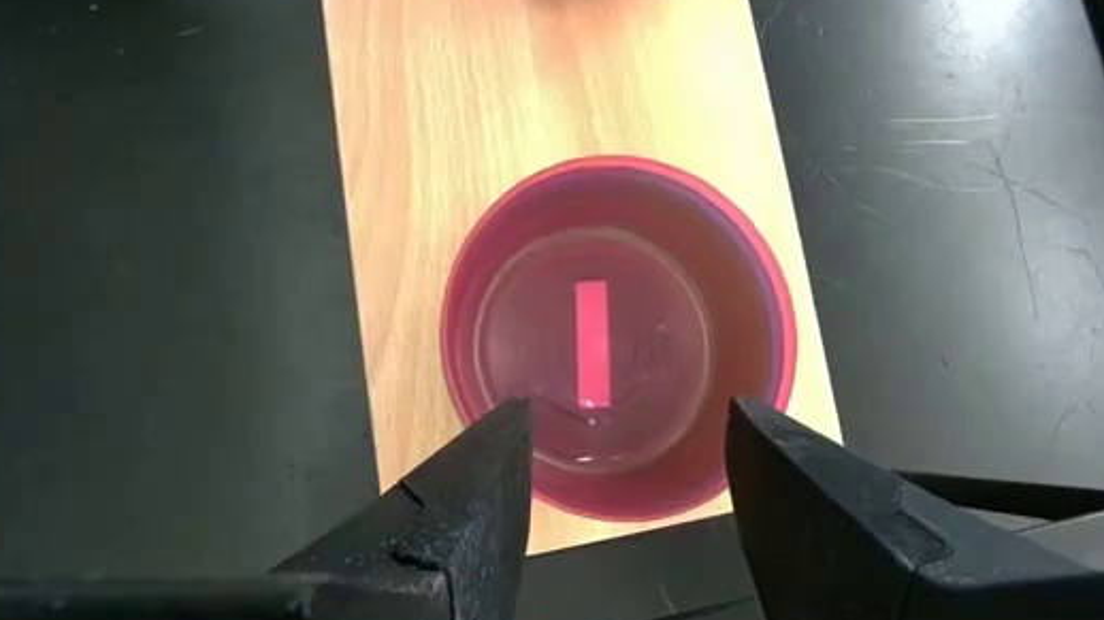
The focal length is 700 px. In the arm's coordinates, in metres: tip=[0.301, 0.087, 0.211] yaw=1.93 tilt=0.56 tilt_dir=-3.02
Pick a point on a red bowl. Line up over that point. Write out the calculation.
Red bowl: pixel (619, 305)
Where the gripper would land: (546, 443)
Gap right in the image ≈ 0.027 m
Gap up in the image ≈ 0.052 m
Image right, in the arm's axes = (cos(yaw), sin(yaw)) = (cos(1.93), sin(1.93)) = (-0.352, 0.936)
Image up, in the arm's axes = (-sin(yaw), cos(yaw)) = (-0.936, -0.352)
Move = gap right × image right + gap up × image up = 0.027 × (-0.352, 0.936) + 0.052 × (-0.936, -0.352) = (-0.058, 0.007) m
Goal = tip + move = (0.301, 0.087) + (-0.058, 0.007) = (0.243, 0.094) m
Distance to move = √((-0.058)² + 0.007²) = 0.058 m
Lined up to begin with (within 0.02 m)? 0.058 ≥ 0.02, so no
